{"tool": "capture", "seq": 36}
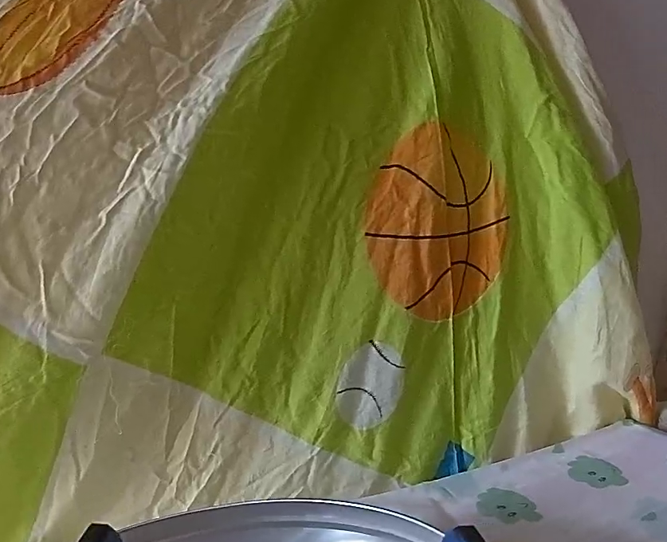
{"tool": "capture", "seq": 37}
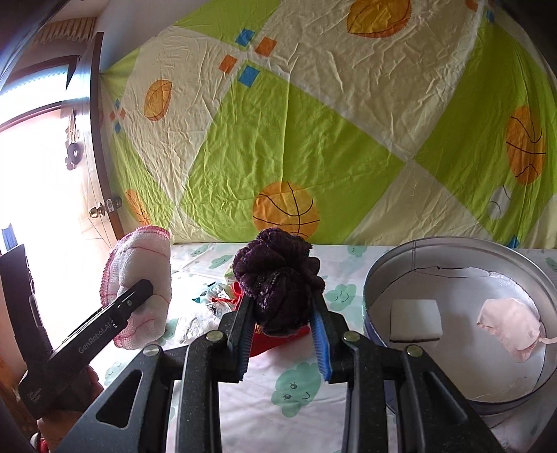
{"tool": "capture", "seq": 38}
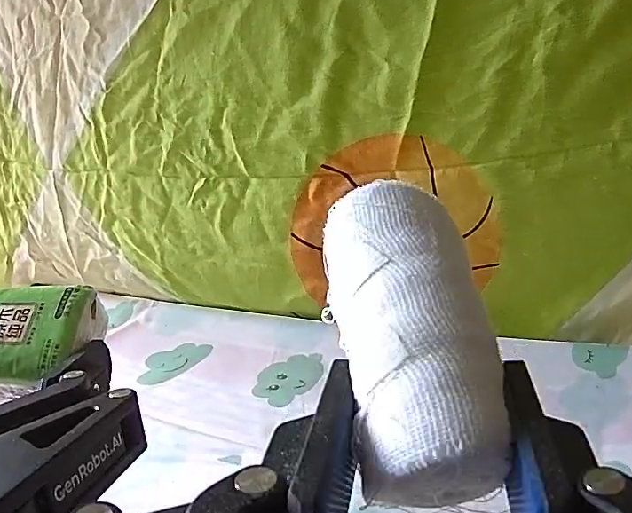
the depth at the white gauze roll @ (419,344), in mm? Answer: 101 mm
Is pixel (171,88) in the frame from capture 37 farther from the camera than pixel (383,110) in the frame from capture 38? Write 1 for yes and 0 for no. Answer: 1
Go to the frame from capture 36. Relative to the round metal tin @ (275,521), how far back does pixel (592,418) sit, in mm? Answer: 153 mm
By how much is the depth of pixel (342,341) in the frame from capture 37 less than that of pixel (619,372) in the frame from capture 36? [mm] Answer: 322 mm
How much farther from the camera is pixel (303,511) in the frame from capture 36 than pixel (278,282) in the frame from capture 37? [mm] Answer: 160 mm
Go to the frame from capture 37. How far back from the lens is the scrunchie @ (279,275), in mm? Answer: 109 mm
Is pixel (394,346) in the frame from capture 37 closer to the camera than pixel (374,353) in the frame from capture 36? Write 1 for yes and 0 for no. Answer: 1
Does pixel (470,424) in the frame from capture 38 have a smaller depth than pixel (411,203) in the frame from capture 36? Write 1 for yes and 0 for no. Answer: 1
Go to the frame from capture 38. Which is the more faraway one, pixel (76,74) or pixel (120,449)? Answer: pixel (76,74)
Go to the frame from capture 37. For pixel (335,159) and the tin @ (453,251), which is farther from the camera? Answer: pixel (335,159)
